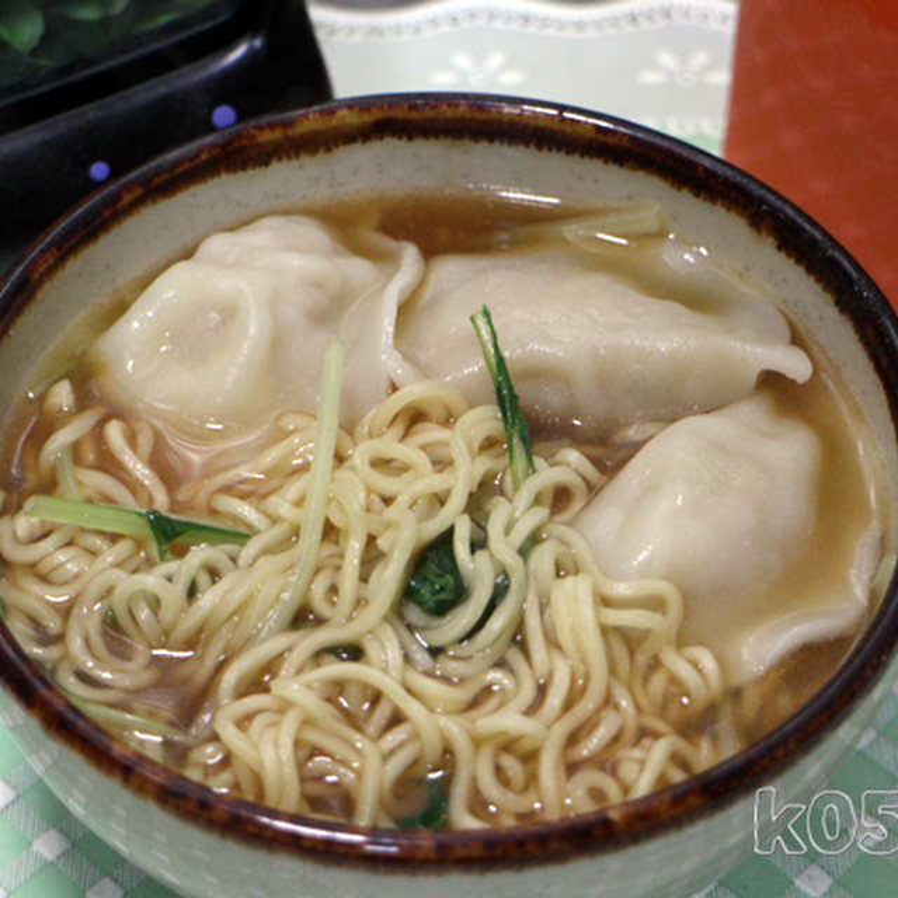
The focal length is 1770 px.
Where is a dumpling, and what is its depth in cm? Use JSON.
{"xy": [598, 336], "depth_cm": 32.2}
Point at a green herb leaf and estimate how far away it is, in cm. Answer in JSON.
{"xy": [132, 524], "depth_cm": 29.3}
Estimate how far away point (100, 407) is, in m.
0.319
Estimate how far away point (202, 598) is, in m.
0.286
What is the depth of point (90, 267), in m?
0.318
